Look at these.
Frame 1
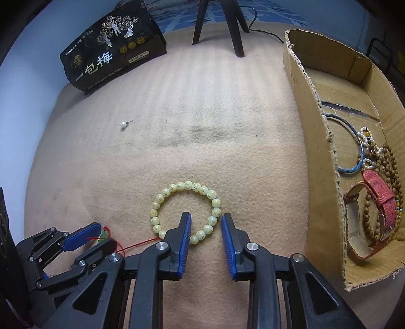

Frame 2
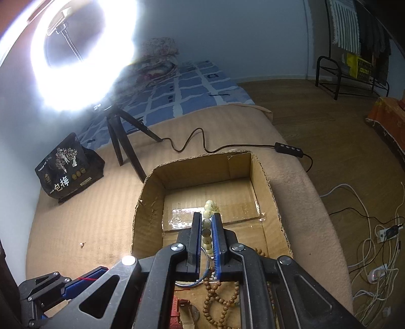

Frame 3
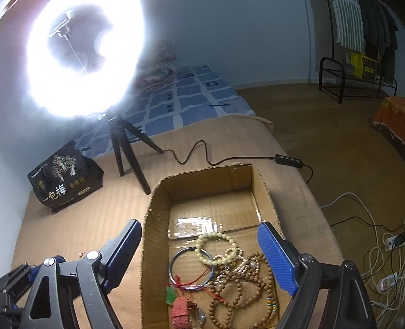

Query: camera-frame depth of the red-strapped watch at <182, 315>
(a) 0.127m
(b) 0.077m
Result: (a) 0.127m
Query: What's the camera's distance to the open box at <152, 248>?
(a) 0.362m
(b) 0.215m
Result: (b) 0.215m
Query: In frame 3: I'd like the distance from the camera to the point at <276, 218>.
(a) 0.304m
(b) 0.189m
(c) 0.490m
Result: (b) 0.189m
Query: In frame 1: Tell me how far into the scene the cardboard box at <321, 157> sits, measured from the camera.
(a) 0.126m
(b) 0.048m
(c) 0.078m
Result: (c) 0.078m
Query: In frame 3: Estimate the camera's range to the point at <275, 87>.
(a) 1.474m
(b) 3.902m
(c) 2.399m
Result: (a) 1.474m
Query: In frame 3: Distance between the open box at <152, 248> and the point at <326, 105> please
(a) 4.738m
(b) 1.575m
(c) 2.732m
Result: (b) 1.575m
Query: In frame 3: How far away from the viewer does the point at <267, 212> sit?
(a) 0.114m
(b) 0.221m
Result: (b) 0.221m
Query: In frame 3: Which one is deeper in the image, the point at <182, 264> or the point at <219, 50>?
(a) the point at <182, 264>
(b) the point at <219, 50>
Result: (b) the point at <219, 50>
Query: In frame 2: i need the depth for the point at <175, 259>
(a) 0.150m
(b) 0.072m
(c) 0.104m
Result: (b) 0.072m
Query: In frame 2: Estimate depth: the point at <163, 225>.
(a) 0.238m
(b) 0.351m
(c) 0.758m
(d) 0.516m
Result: (a) 0.238m
